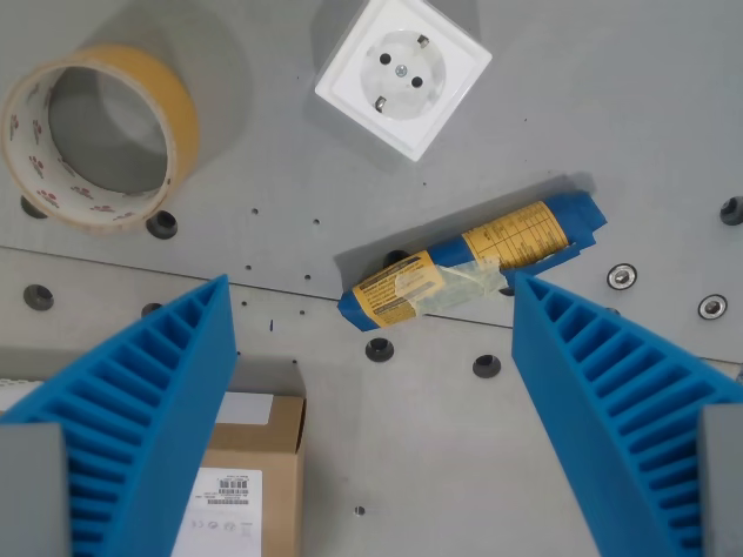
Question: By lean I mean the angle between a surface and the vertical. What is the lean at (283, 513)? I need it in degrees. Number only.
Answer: 89

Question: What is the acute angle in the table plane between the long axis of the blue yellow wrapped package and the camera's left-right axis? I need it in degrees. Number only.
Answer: 23

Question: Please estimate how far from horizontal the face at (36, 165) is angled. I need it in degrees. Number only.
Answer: 88

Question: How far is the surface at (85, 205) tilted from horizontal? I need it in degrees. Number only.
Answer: 89

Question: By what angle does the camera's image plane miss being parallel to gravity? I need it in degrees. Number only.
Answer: 65

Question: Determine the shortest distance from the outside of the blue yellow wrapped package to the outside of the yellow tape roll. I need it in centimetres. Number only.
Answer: 10.7

